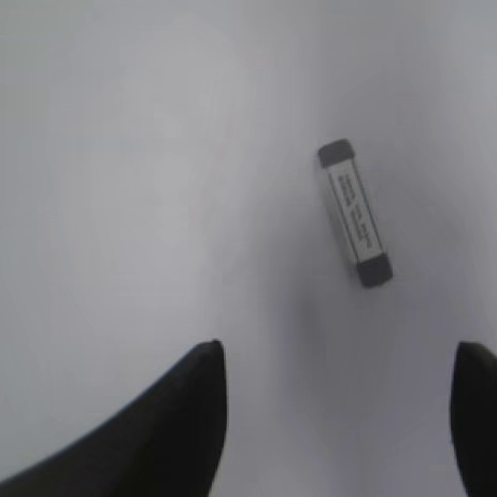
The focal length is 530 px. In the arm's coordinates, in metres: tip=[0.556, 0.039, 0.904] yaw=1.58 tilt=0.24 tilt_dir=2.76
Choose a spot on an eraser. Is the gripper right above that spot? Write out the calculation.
Eraser: pixel (365, 250)
Going straight down, the gripper lands at: (307, 275)
Offset right in the picture ~ 0.025 m
Offset up in the picture ~ 0.014 m
Picture right, in the arm's axes = (cos(yaw), sin(yaw)) = (cos(1.58), sin(1.58)) = (-0.009, 1.000)
Picture up, in the arm's axes = (-sin(yaw), cos(yaw)) = (-1.000, -0.009)
Move = offset right * picture right + offset up * picture up = 0.025 * (-0.009, 1.000) + 0.014 * (-1.000, -0.009) = (-0.014, 0.025) m
Target = tip + move = (0.556, 0.039) + (-0.014, 0.025) = (0.542, 0.064) m
Length of the move = sqrt((-0.014)**2 + 0.025**2) = 0.029 m
Lined up (within 0.02 m)? 0.029 >= 0.02, so no
